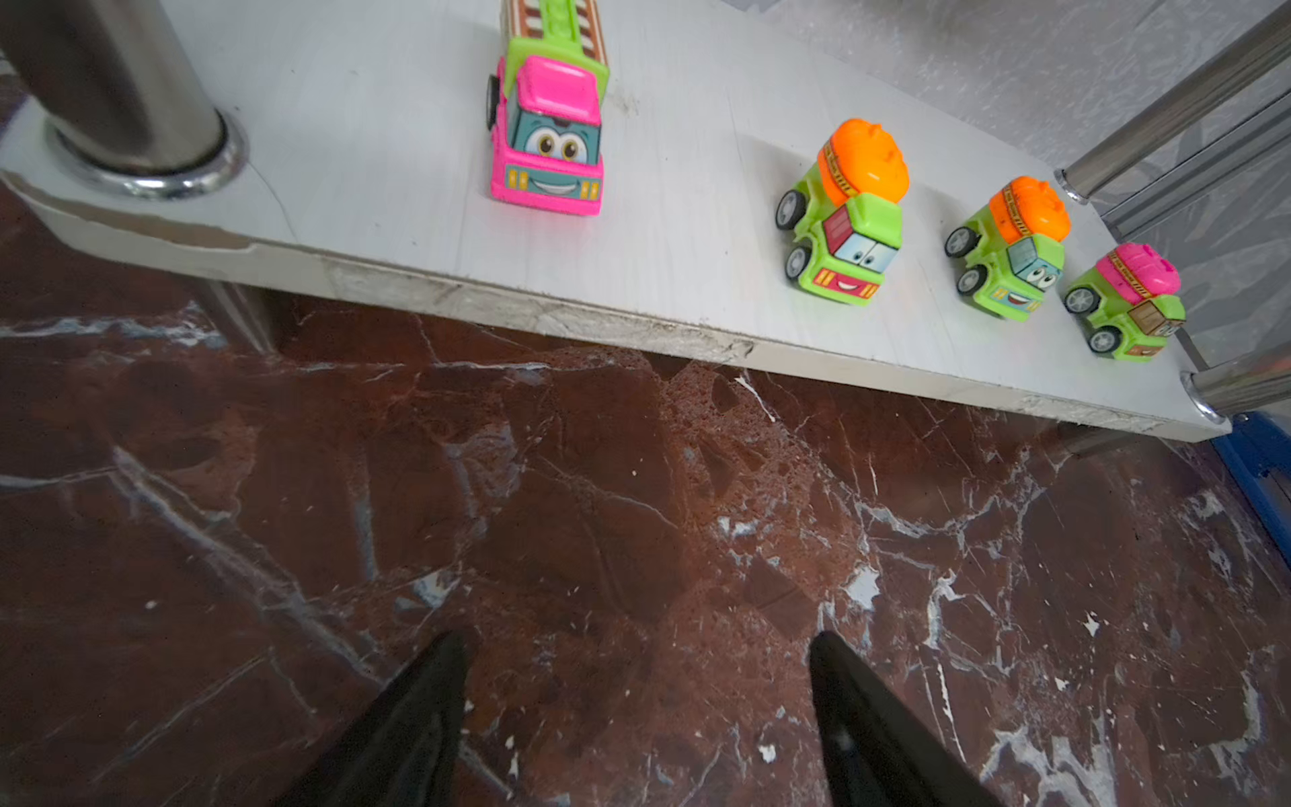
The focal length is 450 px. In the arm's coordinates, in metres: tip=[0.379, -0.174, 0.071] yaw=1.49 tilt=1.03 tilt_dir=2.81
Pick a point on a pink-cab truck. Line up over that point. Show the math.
Pink-cab truck: at (549, 82)
Going straight down, the gripper lands at: (566, 668)
Error right in the image: about -0.037 m
Error up in the image: about 0.113 m
Image right, in the arm's axes = (cos(yaw), sin(yaw)) = (cos(1.49), sin(1.49)) = (0.081, 0.997)
Image up, in the arm's axes = (-sin(yaw), cos(yaw)) = (-0.997, 0.081)
Move = error right * image right + error up * image up = -0.037 * (0.081, 0.997) + 0.113 * (-0.997, 0.081) = (-0.116, -0.028) m
Target = tip + move = (0.379, -0.174) + (-0.116, -0.028) = (0.263, -0.202) m
Length of the move = sqrt((-0.116)^2 + (-0.028)^2) = 0.119 m
Lined up before the move (within 0.02 m)? 0.119 >= 0.02, so no
